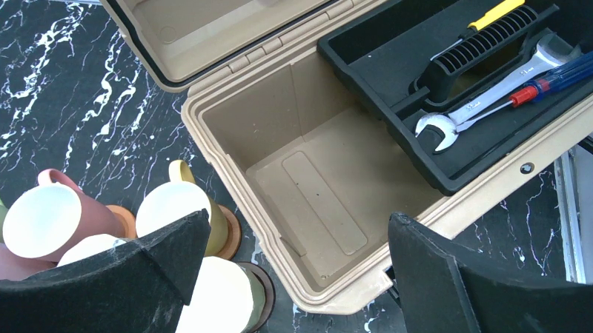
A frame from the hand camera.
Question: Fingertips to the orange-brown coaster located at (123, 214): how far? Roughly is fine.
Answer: 0.39 meters.

